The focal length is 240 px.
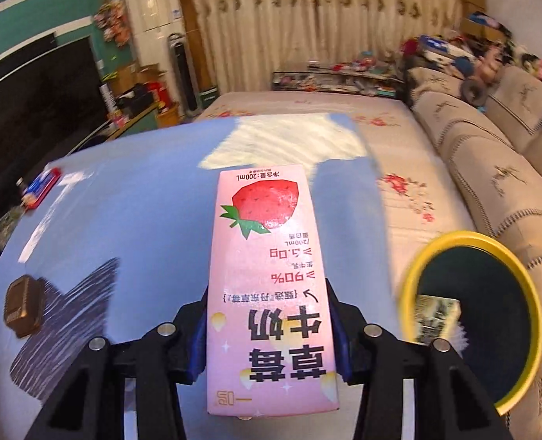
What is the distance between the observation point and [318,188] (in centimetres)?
24.3

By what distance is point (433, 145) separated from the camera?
127.1cm

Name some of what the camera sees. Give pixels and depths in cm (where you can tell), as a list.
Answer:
- yellow-rimmed bin (519, 268)
- pink carton (271, 282): 9.0 cm
- printed pack (437, 320): 25.8 cm

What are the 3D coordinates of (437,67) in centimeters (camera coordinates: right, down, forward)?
(135.1, -125.2, 130.5)

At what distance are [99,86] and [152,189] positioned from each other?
2.005m

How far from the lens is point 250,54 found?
7.104 ft

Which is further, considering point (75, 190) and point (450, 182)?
point (450, 182)

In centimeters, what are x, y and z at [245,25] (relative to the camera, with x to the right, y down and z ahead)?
(-26.0, -206.3, 192.6)

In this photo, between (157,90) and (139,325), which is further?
(157,90)

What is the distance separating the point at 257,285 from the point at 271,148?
0.227 metres

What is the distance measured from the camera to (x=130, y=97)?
5.181ft

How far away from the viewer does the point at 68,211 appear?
0.270m

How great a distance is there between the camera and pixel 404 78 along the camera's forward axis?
1.728 meters

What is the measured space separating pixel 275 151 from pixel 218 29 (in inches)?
106.21

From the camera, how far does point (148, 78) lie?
5.718 ft

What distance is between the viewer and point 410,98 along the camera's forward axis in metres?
1.605

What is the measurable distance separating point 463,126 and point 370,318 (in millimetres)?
1379

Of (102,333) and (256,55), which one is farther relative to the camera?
(256,55)
